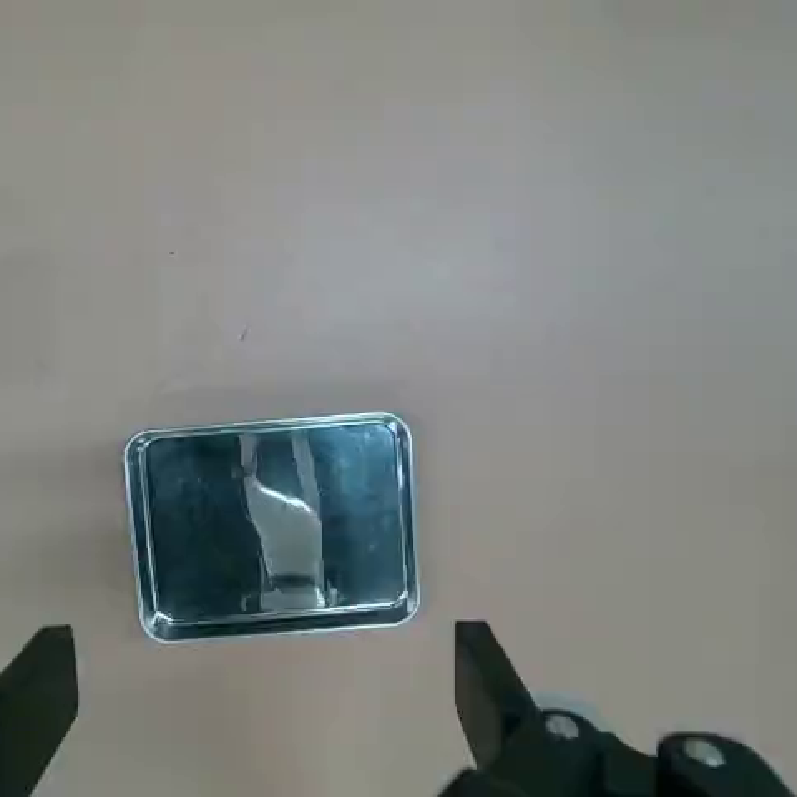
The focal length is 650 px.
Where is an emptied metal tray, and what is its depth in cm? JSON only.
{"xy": [276, 523], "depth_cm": 60.7}
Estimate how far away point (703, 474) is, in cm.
61.7
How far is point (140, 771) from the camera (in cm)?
63.3
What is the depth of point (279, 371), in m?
0.603
